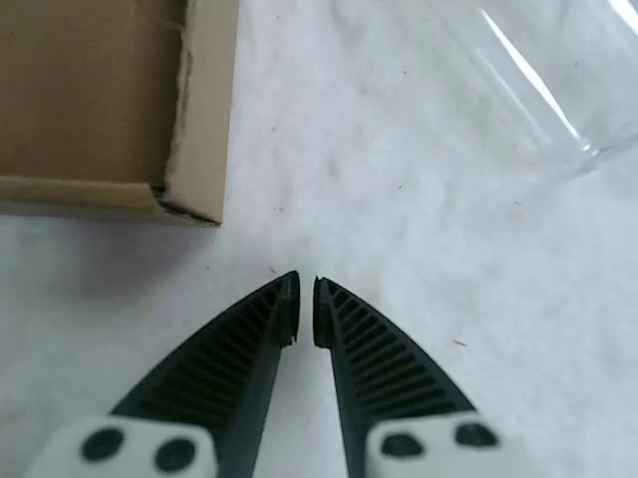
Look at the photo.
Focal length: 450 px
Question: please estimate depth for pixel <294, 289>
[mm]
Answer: That's 135 millimetres.

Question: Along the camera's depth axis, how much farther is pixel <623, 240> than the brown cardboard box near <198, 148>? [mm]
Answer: Roughly 39 millimetres farther from the camera.

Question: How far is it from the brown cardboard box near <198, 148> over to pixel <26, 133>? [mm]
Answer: Just about 86 millimetres.

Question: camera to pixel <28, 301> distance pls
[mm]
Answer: That's 156 millimetres.

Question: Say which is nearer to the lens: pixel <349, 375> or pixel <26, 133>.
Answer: Pixel <349, 375> is closest.

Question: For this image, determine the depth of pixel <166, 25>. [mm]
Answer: Pixel <166, 25> sits about 162 millimetres away.

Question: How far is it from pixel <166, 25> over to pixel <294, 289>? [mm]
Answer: The distance is about 107 millimetres.

